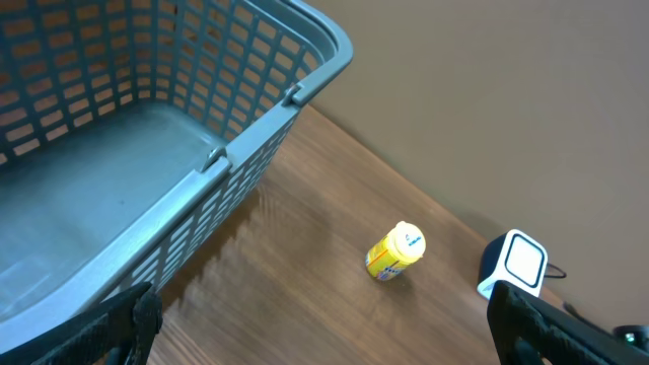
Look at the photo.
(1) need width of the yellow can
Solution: 52 mm
